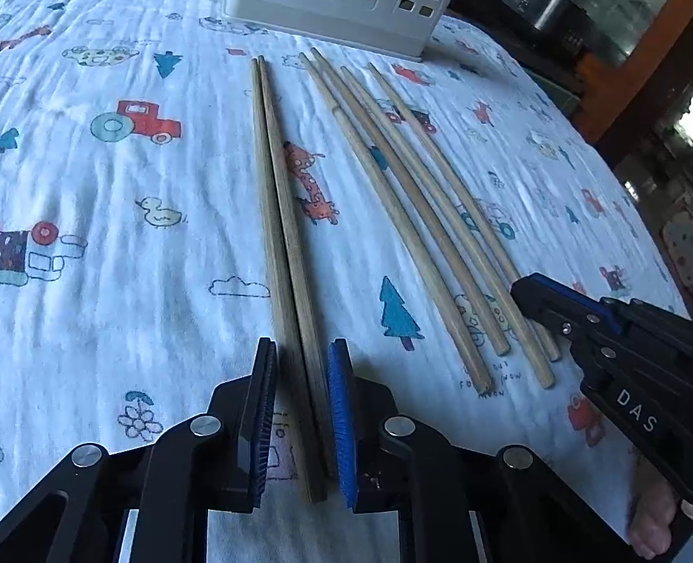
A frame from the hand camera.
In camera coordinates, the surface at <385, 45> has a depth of 30.8 centimetres.
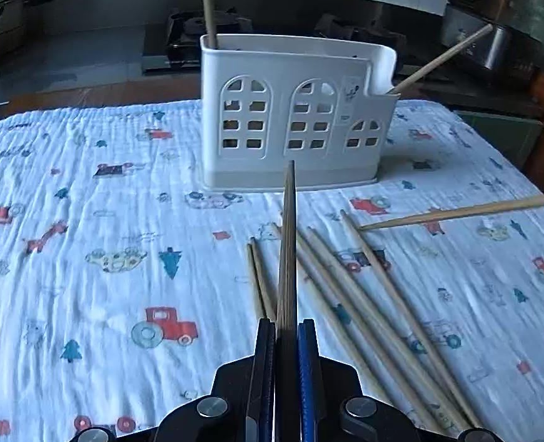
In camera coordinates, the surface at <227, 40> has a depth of 34.1 centimetres.
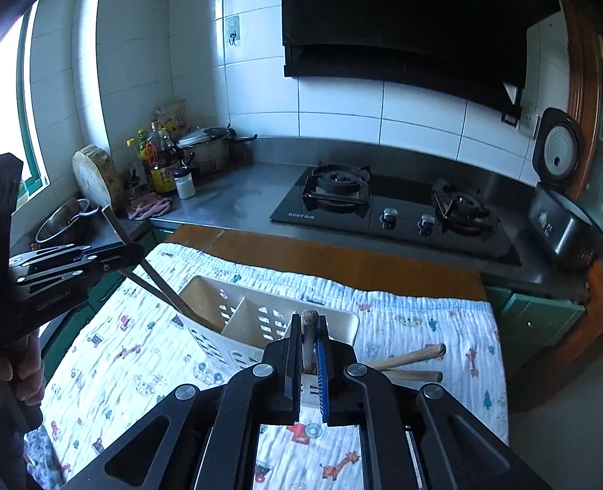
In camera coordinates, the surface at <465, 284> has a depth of 45.0 centimetres.
